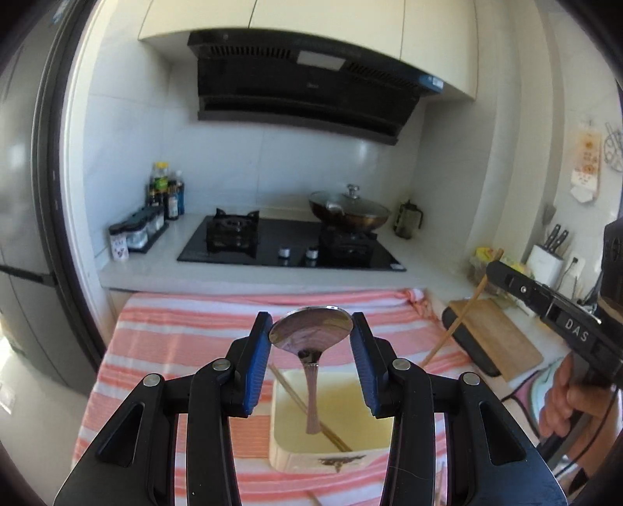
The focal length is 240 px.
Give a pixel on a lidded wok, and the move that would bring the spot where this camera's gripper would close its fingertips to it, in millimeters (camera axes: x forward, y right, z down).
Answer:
[348,212], offset (615, 124, -178)

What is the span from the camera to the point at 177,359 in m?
0.398

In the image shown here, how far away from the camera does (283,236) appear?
0.906 m

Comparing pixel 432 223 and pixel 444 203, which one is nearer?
pixel 444 203

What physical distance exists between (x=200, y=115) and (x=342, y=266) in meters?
0.810

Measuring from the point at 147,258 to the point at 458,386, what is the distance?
773 mm

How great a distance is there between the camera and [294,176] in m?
1.056

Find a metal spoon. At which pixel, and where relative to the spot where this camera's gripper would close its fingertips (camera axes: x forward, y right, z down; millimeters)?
(311,334), offset (-10, 2, 5)

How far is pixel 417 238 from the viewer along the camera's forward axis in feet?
3.598

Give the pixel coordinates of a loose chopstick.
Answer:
[315,498]

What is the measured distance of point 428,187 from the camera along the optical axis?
3.326 feet

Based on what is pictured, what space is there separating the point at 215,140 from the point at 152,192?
35.4cm

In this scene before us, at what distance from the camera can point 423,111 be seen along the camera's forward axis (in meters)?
0.980

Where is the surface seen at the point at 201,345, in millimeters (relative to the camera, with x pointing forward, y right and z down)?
(447, -228, 186)

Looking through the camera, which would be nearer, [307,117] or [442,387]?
[442,387]

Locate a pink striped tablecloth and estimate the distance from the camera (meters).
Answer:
(175, 331), 0.461 meters

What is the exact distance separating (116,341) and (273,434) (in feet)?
1.405

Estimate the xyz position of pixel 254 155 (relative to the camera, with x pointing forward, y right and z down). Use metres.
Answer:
(0.981, -0.240, -0.451)

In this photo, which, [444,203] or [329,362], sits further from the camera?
[444,203]

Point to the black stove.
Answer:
[288,245]

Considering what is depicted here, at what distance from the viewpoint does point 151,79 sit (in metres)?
0.568

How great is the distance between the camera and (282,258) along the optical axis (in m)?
0.737

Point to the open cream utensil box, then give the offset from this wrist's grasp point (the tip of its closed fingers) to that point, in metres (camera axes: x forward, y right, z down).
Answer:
(373, 457), offset (0.086, 0.081, 0.218)
